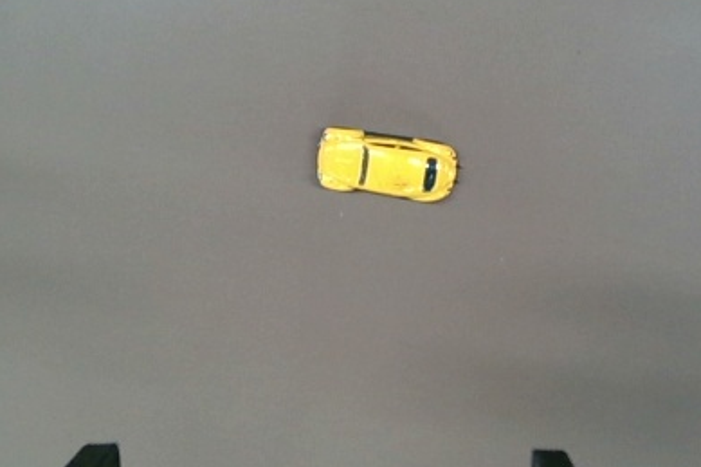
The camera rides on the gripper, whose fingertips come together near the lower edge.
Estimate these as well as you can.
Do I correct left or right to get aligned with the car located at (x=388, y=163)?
right
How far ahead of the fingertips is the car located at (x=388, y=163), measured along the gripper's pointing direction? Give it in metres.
0.360 metres
